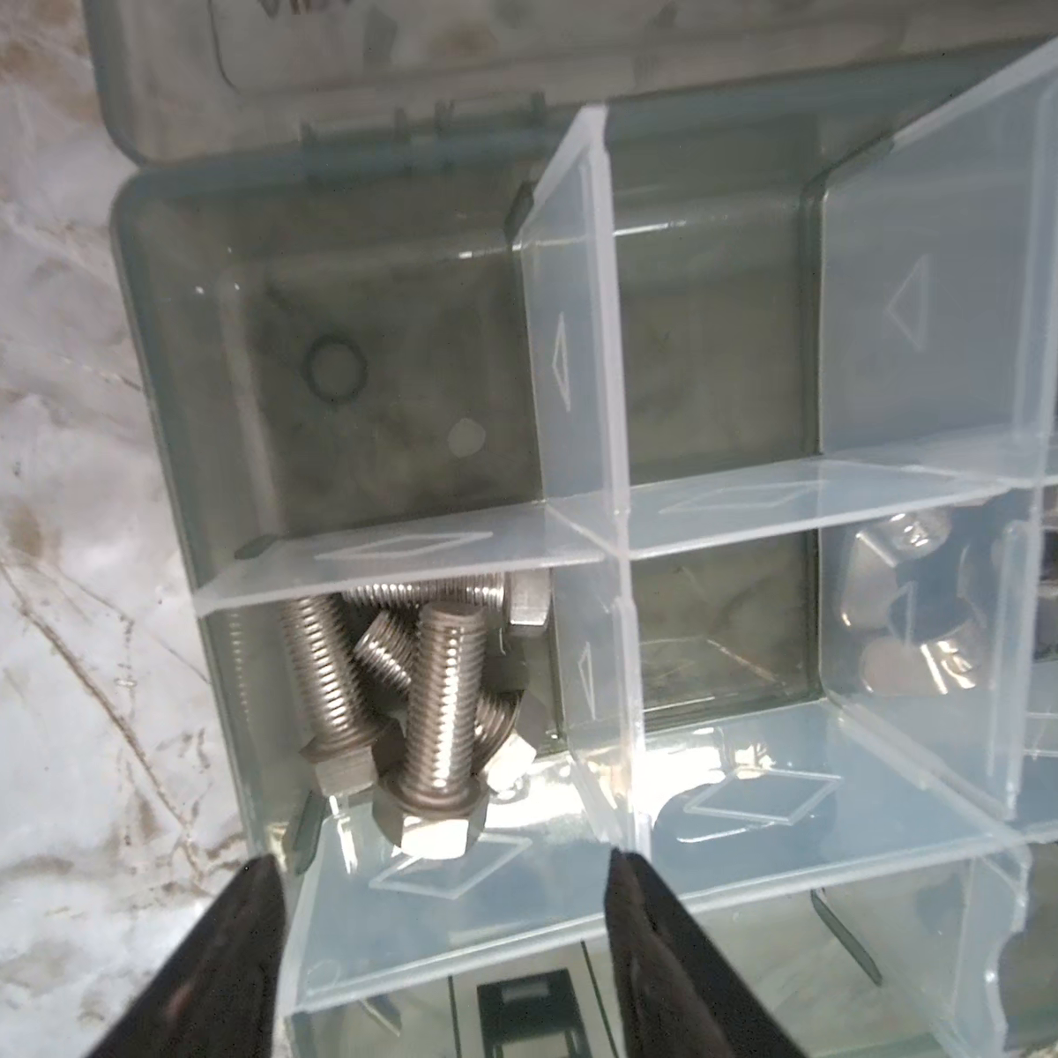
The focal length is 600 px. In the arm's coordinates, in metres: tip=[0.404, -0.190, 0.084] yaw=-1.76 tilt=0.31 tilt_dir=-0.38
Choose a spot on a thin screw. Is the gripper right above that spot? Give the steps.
Thin screw: at (439, 787)
Going straight down, the gripper lands at: (432, 759)
Offset right in the picture ≈ 0.001 m
Offset up in the picture ≈ -0.007 m
Picture right, in the arm's axes = (cos(yaw), sin(yaw)) = (cos(-1.76), sin(-1.76)) = (-0.188, -0.982)
Picture up, in the arm's axes = (-sin(yaw), cos(yaw)) = (0.982, -0.188)
Move = offset right × picture right + offset up × picture up = 0.001 × (-0.188, -0.982) + (-0.007) × (0.982, -0.188) = (-0.007, 0.000) m
Goal = tip + move = (0.404, -0.190) + (-0.007, 0.000) = (0.397, -0.190) m
Length of the move = √((-0.007)² + 0.000²) = 0.007 m
Lined up (within 0.02 m)? 0.007 < 0.02, so yes
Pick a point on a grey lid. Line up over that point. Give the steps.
Grey lid: at (216, 75)
Going straight down, the gripper lands at: (432, 759)
Offset right in the picture ≈ -0.048 m
Offset up in the picture ≈ 0.144 m
Picture right, in the arm's axes = (cos(yaw), sin(yaw)) = (cos(-1.76), sin(-1.76)) = (-0.188, -0.982)
Picture up, in the arm's axes = (-sin(yaw), cos(yaw)) = (0.982, -0.188)
Move = offset right × picture right + offset up × picture up = -0.048 × (-0.188, -0.982) + 0.144 × (0.982, -0.188) = (0.150, 0.020) m
Goal = tip + move = (0.404, -0.190) + (0.150, 0.020) = (0.554, -0.170) m
Length of the move = √(0.150² + 0.020²) = 0.151 m
Lined up before moving (within 0.02 m)? 0.151 ≥ 0.02, so no
